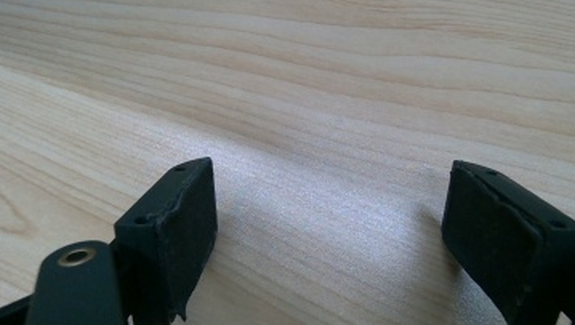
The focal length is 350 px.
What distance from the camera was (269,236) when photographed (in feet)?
0.340

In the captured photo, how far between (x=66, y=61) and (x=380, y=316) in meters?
0.148

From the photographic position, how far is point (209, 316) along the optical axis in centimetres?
9.3

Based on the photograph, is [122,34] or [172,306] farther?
[122,34]

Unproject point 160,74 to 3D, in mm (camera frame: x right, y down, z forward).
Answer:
(-49, -34, 137)

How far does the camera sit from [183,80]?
13.5cm

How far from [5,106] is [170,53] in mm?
62

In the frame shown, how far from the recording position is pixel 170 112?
0.128 meters

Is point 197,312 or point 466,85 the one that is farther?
point 466,85

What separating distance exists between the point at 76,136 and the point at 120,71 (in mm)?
32

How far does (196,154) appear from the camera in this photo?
119 mm

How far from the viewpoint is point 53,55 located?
14.4 centimetres

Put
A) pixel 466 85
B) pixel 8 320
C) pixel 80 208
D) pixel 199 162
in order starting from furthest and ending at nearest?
pixel 466 85 > pixel 80 208 > pixel 199 162 > pixel 8 320

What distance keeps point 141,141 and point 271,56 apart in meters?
0.059

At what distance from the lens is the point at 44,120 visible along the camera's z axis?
128 mm

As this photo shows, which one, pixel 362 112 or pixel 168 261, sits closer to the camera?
pixel 168 261

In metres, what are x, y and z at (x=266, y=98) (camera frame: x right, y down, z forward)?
(-0.008, -0.024, 0.130)

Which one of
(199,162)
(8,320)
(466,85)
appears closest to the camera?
(8,320)

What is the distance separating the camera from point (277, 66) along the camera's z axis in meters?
0.138

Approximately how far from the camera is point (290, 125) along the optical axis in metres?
0.124

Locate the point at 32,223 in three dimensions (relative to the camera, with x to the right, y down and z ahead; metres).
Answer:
(-0.077, 0.019, 0.108)

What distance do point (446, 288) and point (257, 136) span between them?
7.5 centimetres

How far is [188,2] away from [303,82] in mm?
70
